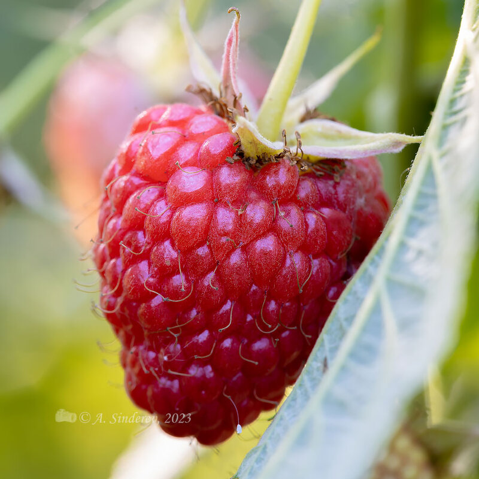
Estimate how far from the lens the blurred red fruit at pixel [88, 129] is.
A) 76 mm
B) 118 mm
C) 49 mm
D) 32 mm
B) 118 mm
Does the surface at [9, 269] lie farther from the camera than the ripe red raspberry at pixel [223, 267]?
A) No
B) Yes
B) Yes
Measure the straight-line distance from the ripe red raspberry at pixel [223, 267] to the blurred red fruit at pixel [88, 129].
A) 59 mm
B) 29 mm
A) 59 mm
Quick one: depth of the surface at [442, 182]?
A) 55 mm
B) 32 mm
A) 55 mm
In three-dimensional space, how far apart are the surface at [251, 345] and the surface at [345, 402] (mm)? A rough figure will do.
14 mm
